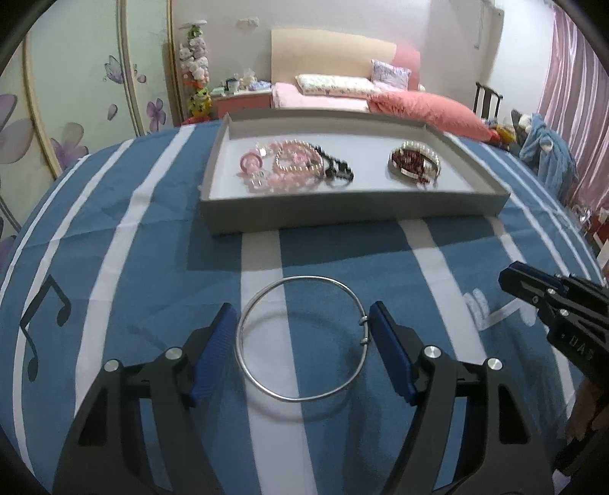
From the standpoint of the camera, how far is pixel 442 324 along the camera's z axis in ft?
0.433

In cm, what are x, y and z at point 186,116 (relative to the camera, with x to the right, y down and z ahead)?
(-109.6, -123.0, 173.4)

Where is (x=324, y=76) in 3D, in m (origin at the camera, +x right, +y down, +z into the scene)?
(0.176, -1.475, 1.613)

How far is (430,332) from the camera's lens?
12.9cm

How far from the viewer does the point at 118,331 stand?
113 millimetres

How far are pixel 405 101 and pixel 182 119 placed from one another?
1.906m

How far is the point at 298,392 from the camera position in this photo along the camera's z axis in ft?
0.347

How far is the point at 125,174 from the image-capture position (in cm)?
23.5

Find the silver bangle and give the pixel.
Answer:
(303,339)

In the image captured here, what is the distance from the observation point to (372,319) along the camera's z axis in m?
0.111

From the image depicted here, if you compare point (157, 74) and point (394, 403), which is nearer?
point (394, 403)

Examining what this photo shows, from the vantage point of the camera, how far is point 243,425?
0.299 ft

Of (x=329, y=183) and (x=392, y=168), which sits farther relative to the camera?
(x=392, y=168)

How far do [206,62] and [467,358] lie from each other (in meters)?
2.244

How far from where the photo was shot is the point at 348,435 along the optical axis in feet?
0.295

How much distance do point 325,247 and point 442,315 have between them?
9.8 centimetres

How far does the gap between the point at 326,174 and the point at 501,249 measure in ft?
0.676

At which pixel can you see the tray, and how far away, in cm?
(343, 220), 18.1 cm

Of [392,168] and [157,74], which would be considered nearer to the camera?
[392,168]
